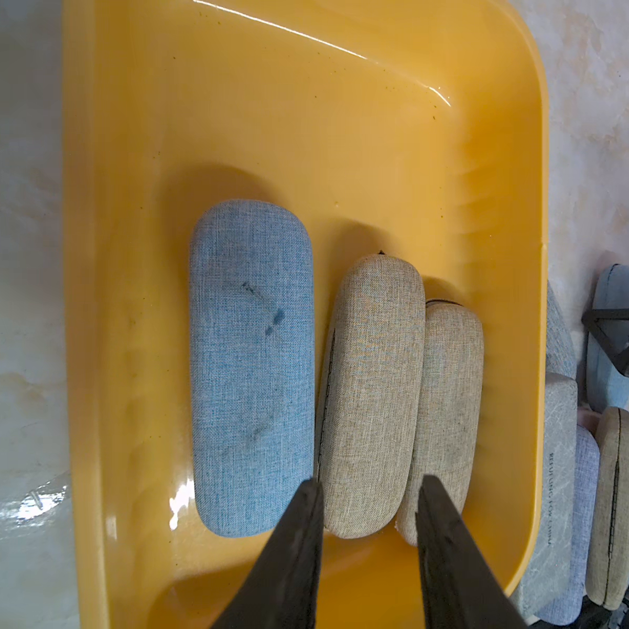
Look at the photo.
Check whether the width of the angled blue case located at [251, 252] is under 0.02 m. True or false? false
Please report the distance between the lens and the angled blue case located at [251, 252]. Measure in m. About 0.164 m.
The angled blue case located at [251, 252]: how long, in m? It's about 0.152 m long.
